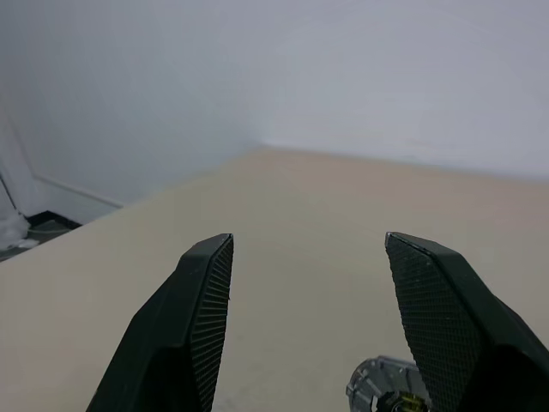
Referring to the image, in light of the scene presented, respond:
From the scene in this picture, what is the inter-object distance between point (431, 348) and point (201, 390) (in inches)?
1.98

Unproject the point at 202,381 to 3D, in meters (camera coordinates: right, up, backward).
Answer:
(-0.014, -0.034, -0.066)

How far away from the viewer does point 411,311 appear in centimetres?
8.5

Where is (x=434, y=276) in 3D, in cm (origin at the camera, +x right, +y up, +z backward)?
(3.6, -1.6, -7.4)

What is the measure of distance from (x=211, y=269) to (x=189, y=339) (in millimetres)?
18

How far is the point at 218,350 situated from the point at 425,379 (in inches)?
1.91

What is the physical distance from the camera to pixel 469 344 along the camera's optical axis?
6.2cm

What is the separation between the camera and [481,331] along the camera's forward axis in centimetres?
6.0

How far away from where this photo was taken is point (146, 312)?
0.064 metres

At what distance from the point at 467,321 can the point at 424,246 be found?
2.2cm

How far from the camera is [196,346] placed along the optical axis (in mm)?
62

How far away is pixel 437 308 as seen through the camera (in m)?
0.072

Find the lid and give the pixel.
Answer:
[390,395]

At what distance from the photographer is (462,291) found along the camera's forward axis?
6.6cm

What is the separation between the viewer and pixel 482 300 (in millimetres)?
65
